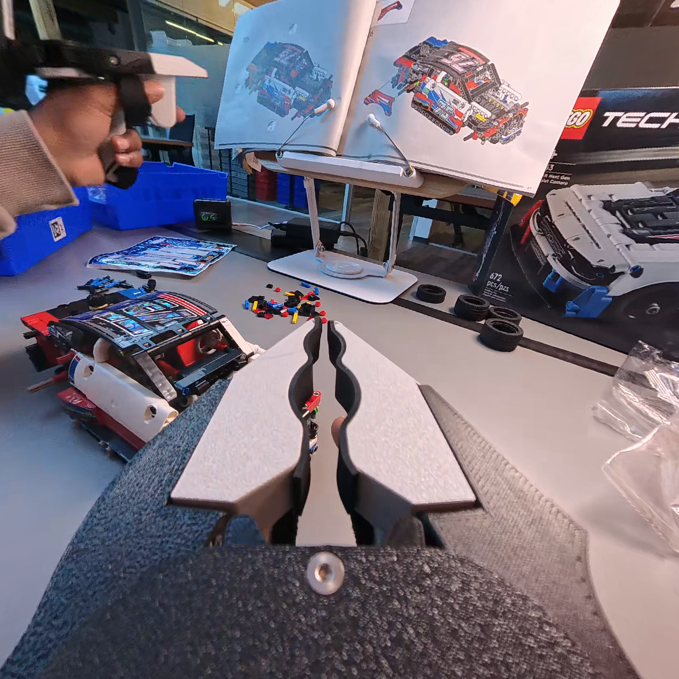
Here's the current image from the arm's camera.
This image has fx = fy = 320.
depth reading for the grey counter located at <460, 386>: 30.6 cm
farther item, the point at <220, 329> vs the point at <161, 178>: the point at <161, 178>
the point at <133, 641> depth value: 4.0 cm
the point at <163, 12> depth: 472.7 cm
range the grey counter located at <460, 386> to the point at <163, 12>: 706.9 cm
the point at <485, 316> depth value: 44.6 cm
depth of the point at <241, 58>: 48.9 cm
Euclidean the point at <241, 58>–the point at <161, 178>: 27.7 cm
